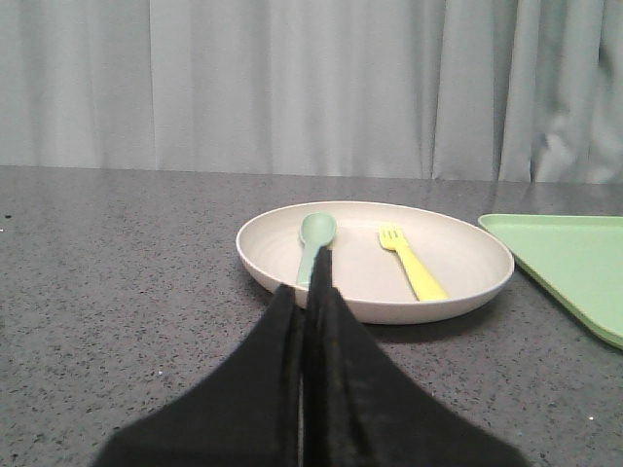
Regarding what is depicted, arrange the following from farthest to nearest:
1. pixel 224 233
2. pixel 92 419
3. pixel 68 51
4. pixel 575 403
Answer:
pixel 68 51 > pixel 224 233 > pixel 575 403 > pixel 92 419

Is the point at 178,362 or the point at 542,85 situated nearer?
the point at 178,362

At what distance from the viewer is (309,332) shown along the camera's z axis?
10.8 centimetres

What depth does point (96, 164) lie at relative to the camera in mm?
756

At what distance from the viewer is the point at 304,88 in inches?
28.74

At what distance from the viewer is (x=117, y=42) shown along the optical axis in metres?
0.696

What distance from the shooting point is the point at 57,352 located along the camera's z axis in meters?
0.286

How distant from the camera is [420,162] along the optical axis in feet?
2.532

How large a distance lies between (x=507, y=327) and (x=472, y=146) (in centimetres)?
48.1

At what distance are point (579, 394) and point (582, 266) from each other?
204 mm

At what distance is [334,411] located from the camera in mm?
71

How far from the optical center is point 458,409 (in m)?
0.250

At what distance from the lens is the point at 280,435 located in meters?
0.058

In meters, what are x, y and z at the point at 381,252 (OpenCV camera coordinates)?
(0.065, 0.038, 0.450)

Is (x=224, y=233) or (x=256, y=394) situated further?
(x=224, y=233)

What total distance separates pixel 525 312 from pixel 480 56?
1.570 ft

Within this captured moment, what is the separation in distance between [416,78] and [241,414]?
2.381 feet

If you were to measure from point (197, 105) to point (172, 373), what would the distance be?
533 millimetres

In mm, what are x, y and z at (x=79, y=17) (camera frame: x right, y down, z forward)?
(-331, -277, 685)

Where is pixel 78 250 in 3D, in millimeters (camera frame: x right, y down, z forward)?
(-214, 35, 439)

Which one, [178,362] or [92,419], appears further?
[178,362]

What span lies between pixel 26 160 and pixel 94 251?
0.419m

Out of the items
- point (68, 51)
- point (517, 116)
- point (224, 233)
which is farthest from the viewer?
point (517, 116)
